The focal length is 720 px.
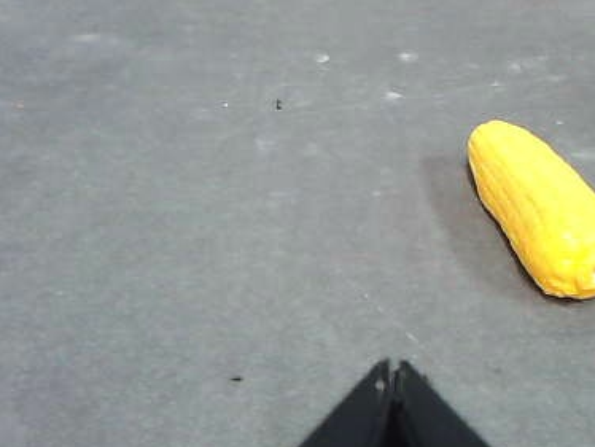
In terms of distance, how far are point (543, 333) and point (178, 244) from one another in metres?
0.171

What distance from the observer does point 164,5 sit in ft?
2.099

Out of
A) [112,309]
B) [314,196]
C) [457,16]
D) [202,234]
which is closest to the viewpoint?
[112,309]

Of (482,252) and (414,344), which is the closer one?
(414,344)

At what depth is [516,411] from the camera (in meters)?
0.251

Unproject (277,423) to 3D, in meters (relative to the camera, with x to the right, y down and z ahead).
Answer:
(-0.007, 0.070, 0.255)

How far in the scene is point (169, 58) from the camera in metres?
0.540

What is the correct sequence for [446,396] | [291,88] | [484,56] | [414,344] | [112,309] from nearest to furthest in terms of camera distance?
1. [446,396]
2. [414,344]
3. [112,309]
4. [291,88]
5. [484,56]

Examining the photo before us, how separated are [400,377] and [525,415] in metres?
0.147

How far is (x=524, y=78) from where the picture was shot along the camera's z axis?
19.27 inches

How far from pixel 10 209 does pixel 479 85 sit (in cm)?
29.7

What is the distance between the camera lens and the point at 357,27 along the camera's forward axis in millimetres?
583

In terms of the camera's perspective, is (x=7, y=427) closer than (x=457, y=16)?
Yes

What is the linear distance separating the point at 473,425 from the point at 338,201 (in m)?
0.155

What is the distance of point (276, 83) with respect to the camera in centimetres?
49.8

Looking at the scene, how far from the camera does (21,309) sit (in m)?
0.316

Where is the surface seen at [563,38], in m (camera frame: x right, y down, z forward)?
(0.208, -0.145, 0.549)

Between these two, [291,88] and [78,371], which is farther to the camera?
[291,88]

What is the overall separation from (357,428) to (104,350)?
0.685 feet

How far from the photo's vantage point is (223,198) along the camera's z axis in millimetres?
380

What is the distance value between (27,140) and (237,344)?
0.728ft

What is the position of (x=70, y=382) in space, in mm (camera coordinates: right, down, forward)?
(-82, 59, 279)

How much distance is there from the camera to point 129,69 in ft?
1.721
